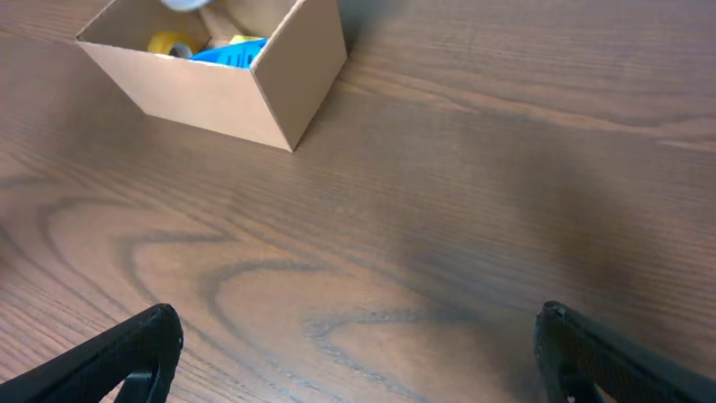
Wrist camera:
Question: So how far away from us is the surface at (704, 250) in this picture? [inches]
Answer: 9.6

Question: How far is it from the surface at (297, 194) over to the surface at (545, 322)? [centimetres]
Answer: 25.0

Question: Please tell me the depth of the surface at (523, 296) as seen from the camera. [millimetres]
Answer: 249

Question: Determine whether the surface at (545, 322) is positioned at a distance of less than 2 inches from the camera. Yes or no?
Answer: No

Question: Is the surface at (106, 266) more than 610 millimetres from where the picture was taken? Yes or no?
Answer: No

